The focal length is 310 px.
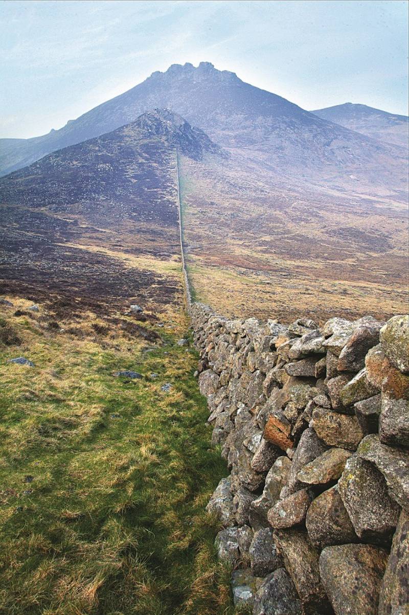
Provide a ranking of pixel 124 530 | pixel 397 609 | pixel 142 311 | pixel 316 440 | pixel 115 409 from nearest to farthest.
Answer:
pixel 397 609, pixel 316 440, pixel 124 530, pixel 115 409, pixel 142 311

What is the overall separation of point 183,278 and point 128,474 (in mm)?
41244

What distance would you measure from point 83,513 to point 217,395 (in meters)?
5.74

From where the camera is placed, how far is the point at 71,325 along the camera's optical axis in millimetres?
18266

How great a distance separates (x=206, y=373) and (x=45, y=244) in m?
64.2

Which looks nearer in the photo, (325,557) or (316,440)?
(325,557)

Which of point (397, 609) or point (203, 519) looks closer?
point (397, 609)

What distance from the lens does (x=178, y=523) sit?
5.57 meters

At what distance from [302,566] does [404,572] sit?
4.82 ft

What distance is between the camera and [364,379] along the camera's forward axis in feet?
12.3

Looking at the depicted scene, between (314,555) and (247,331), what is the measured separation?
6591mm

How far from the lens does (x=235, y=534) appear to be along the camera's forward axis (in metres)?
5.11

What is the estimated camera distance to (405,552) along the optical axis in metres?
2.59

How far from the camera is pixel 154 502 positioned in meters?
6.08

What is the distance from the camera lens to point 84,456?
7.38 m

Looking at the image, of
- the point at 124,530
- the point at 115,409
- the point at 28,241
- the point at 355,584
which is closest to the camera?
the point at 355,584

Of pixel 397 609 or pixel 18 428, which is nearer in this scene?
pixel 397 609

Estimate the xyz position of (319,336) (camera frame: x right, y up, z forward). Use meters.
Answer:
(2.08, -0.52, 5.59)

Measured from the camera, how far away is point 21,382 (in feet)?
34.4

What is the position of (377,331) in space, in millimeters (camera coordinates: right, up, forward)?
(2272, -310, 4086)

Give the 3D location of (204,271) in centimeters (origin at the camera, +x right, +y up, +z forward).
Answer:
(-5, 652, 5656)

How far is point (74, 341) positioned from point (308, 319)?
12.8 metres

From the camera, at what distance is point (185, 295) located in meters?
35.7
